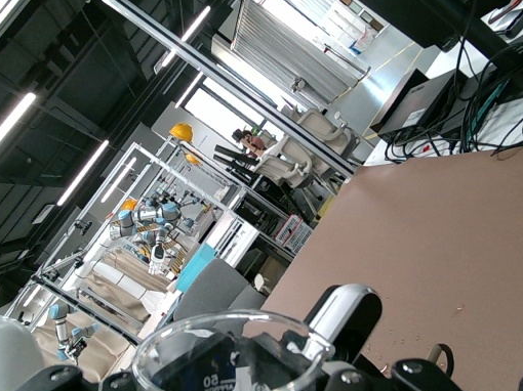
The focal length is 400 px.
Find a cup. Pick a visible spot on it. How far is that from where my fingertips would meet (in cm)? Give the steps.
Where the fingertips would meet: at (244, 339), depth ≈ 16.4 cm
Cup: at (231, 373), depth ≈ 12.6 cm
Ahead = object depth - fingertip depth = 12.6 - 16.4 = -3.8 cm
Right of the fingertips ≈ -0.2 cm
Down from the fingertips ≈ -0.3 cm
Straight-line distance = √(ahead² + right² + down²) = √((-3.8)² + (-0.2)² + (-0.3)²) = 3.8 cm
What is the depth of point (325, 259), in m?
1.08
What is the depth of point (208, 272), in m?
2.25
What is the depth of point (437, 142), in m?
0.94
